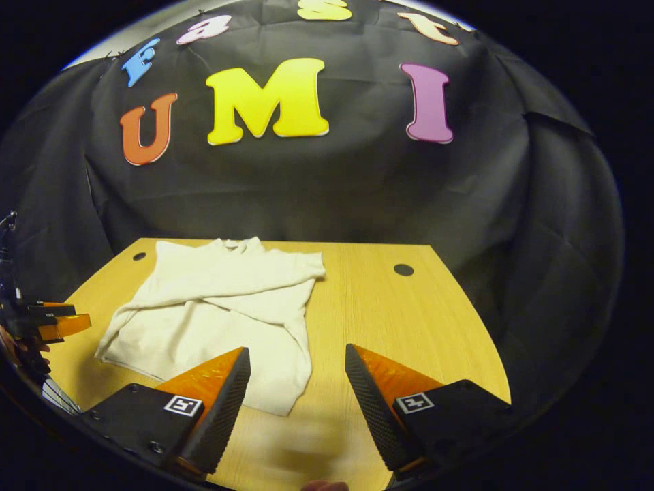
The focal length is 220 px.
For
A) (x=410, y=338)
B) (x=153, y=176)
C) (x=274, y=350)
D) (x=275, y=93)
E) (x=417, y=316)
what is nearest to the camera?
(x=274, y=350)

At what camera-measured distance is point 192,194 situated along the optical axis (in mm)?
616

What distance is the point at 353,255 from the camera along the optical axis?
616 mm

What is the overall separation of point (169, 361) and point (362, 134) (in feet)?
2.350

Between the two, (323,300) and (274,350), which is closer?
(274,350)

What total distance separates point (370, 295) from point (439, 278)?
0.206 meters

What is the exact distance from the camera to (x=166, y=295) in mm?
360

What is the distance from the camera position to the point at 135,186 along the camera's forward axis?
58.6cm

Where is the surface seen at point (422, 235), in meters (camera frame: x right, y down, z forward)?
(0.317, -0.038, 0.672)

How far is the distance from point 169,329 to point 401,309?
1.477 ft

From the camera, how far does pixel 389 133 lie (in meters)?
0.519

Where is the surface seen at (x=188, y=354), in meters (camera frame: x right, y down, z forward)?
(-0.214, 0.198, 0.253)

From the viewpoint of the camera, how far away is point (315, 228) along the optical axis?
67.1cm

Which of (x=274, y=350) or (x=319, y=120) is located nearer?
(x=274, y=350)

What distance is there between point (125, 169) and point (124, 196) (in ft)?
0.446

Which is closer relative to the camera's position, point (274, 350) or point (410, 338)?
point (274, 350)

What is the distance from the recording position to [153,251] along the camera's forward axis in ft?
1.991

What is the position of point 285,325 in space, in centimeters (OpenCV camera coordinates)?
(-6.9, 15.8, 35.0)

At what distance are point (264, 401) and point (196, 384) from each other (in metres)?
0.208

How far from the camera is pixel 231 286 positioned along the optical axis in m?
0.423

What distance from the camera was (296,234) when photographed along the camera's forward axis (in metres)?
0.685

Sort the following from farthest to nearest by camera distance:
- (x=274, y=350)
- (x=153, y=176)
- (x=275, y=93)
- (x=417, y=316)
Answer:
(x=153, y=176) > (x=275, y=93) > (x=417, y=316) > (x=274, y=350)

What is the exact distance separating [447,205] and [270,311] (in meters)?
0.615
